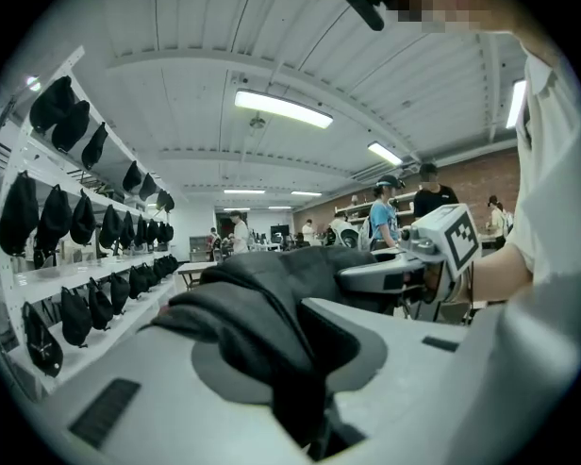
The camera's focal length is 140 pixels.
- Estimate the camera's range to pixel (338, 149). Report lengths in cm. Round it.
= 287
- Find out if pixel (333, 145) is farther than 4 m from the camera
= no
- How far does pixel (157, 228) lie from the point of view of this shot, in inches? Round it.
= 47
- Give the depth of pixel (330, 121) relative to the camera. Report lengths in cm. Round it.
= 152
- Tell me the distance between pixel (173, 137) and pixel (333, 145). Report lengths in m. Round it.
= 3.13
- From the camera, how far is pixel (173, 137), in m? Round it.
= 1.75
